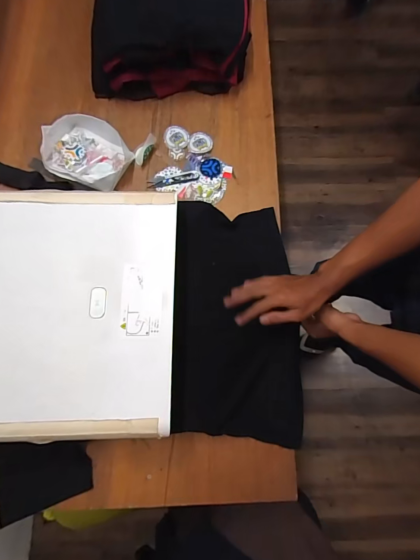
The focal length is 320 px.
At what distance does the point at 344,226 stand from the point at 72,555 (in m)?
1.79

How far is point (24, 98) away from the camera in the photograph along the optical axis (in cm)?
80.2

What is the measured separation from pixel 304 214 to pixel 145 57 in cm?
103.4

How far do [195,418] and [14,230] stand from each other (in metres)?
0.45

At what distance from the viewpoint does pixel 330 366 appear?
1343 mm

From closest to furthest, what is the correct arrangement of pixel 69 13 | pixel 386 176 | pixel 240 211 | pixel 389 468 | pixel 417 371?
pixel 417 371, pixel 240 211, pixel 69 13, pixel 389 468, pixel 386 176

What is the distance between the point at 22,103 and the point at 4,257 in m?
0.46

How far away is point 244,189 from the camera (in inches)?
28.88

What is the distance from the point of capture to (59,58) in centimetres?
96.8

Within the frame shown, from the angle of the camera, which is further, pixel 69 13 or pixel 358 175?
pixel 358 175

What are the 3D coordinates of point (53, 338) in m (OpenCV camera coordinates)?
(-0.238, 0.090, 0.525)

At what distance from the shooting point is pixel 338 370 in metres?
1.34

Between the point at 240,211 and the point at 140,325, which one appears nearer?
the point at 140,325

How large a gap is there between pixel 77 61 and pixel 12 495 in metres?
1.10

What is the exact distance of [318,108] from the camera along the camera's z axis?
5.451 feet

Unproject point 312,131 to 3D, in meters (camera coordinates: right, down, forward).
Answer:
(0.551, -0.781, 1.609)

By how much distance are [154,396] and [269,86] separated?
0.80 metres

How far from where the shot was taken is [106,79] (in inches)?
28.89

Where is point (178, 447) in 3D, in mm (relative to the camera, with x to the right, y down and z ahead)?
(-55, 325, 633)

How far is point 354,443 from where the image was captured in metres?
1.29

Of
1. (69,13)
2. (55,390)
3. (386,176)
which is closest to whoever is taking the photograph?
(55,390)

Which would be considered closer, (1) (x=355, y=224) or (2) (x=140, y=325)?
(2) (x=140, y=325)

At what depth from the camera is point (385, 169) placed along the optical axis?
1.52 m
